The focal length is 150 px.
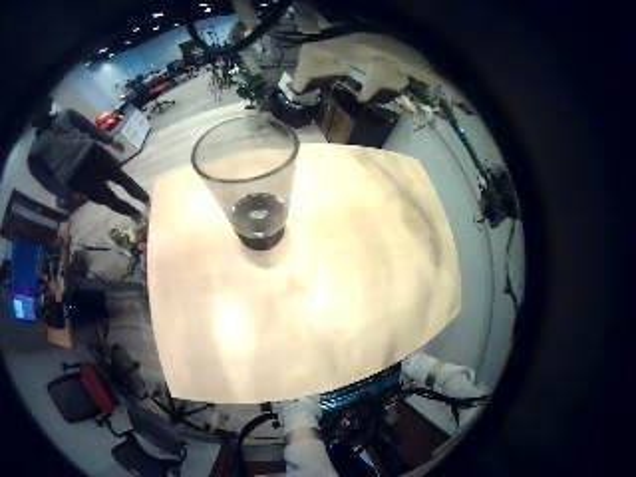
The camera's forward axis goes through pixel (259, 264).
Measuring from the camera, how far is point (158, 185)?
1.419 feet

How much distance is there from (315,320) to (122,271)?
162.8 cm

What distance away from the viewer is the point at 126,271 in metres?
1.09

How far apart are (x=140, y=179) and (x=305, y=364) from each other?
2.25m

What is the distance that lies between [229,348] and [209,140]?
414 mm

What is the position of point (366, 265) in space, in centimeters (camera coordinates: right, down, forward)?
(28.7, 0.3, 34.2)

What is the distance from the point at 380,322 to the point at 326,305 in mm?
176

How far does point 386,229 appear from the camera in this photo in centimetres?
35.1

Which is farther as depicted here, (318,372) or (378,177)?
(378,177)

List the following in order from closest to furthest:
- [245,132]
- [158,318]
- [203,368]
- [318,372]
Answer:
1. [245,132]
2. [318,372]
3. [203,368]
4. [158,318]

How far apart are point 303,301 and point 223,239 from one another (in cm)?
25.4

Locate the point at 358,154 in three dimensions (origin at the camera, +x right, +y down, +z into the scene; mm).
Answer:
(367, -406, 396)

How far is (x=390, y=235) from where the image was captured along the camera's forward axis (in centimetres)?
34.7

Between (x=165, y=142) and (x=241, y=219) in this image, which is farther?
(x=165, y=142)

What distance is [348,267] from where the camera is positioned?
34.5 cm

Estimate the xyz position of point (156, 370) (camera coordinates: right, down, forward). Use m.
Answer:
(-0.954, 0.991, 1.007)

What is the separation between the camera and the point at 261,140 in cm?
17.0

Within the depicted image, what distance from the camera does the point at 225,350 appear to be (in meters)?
0.34

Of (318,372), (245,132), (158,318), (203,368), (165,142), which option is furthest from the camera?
(165,142)

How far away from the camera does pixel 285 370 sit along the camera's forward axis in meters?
0.32

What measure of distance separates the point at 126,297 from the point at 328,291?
1.64 metres

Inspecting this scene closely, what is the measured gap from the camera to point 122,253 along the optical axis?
90.6cm

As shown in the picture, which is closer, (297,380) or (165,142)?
(297,380)
